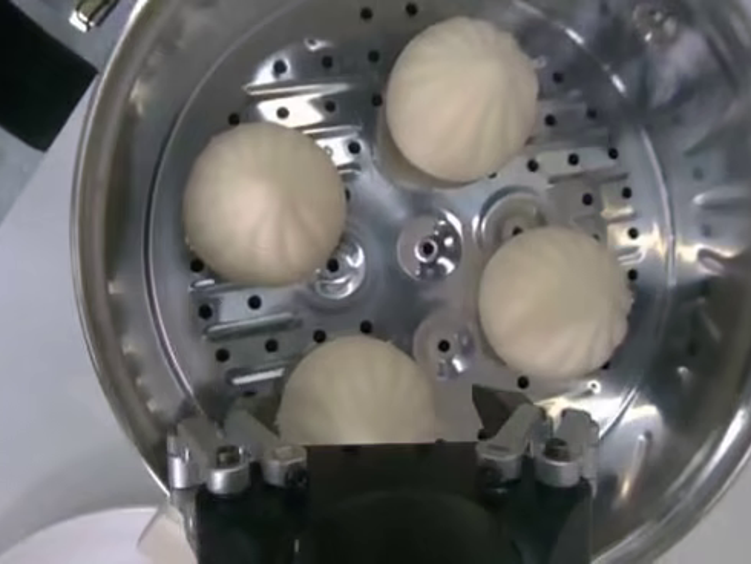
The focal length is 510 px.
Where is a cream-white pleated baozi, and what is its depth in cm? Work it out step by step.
Pixel: (264, 190)
Endpoints: (184, 203), (345, 203)
Size in the image = 345 - 184 = 161 px
Real size ≈ 6.8 cm
Distance = focal length * real size / size in the image = 510 * 6.8 / 161 = 21.5 cm
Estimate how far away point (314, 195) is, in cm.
21.4
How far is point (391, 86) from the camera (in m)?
0.238
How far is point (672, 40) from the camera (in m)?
0.235
